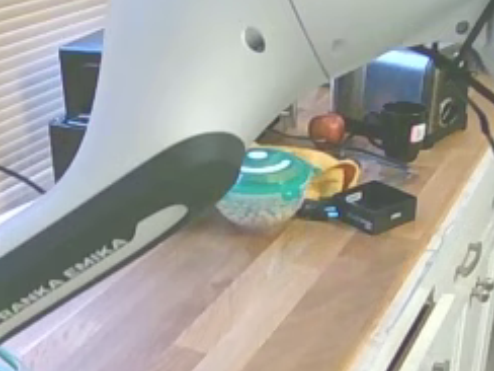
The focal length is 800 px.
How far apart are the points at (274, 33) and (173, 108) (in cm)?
5.2
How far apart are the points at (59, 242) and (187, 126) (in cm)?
7.7
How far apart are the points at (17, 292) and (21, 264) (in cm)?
1.5
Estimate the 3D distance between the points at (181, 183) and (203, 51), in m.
0.057
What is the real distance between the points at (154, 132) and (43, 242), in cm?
7.2
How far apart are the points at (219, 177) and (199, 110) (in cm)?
3.4
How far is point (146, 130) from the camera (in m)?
0.346
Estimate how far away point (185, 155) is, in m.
0.348
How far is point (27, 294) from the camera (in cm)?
37.8
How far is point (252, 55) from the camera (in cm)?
33.9
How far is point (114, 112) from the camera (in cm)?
35.1
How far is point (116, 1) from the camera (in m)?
0.352
